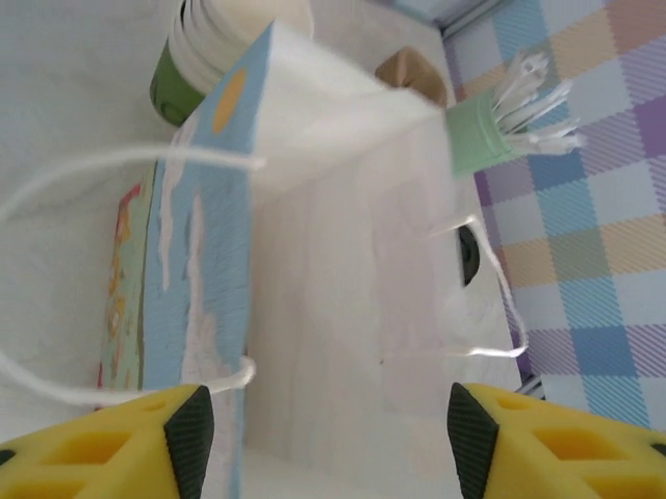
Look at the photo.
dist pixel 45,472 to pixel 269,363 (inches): 11.5
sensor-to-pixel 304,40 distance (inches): 6.9
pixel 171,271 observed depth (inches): 8.2
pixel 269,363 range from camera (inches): 13.5
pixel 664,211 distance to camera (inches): 25.1
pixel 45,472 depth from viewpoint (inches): 2.2
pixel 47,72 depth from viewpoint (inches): 13.7
